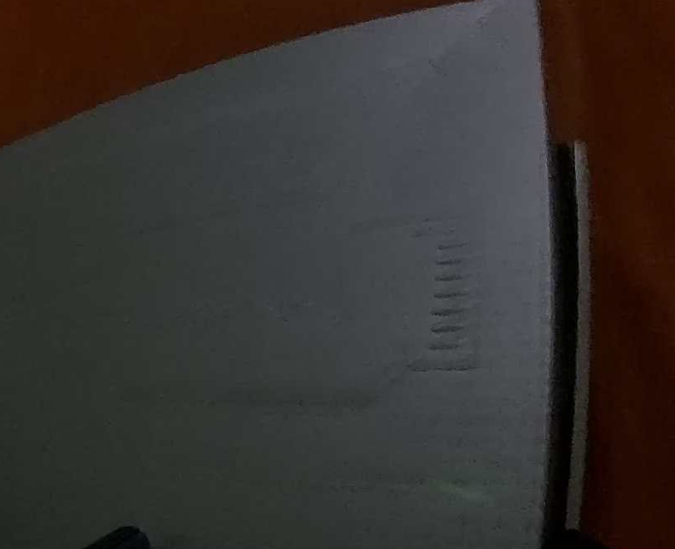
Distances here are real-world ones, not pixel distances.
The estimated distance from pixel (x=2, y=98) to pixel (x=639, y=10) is 56.9cm.
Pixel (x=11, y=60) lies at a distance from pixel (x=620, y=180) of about 59.8cm.
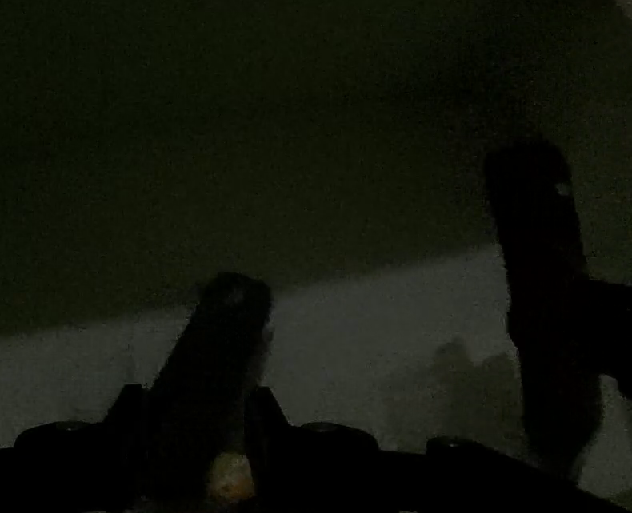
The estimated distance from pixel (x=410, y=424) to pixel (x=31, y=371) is 16.5cm.
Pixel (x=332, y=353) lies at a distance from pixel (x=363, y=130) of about 12.0cm.
